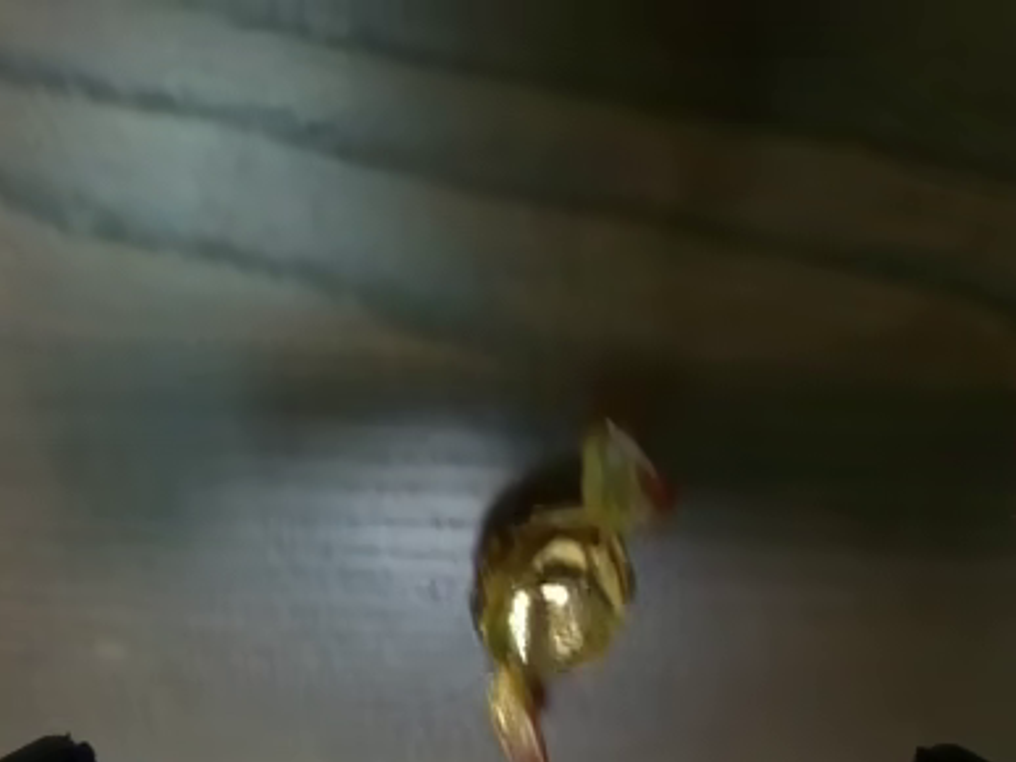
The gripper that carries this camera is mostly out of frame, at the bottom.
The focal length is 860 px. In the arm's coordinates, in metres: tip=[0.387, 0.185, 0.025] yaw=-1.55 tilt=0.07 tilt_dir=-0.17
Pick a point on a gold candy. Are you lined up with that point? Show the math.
Gold candy: pixel (555, 603)
Going straight down, the gripper lands at: (512, 639)
Gap right in the image: about 0.006 m
Gap up in the image: about 0.006 m
Image right, in the arm's axes = (cos(yaw), sin(yaw)) = (cos(-1.55), sin(-1.55)) = (0.021, -1.000)
Image up, in the arm's axes = (-sin(yaw), cos(yaw)) = (1.000, 0.021)
Move = gap right * image right + gap up * image up = 0.006 * (0.021, -1.000) + 0.006 * (1.000, 0.021) = (0.006, -0.006) m
Goal = tip + move = (0.387, 0.185) + (0.006, -0.006) = (0.393, 0.179) m
Distance to move = sqrt(0.006^2 + (-0.006)^2) = 0.008 m
Lined up (within 0.02 m)? 0.008 < 0.02, so yes
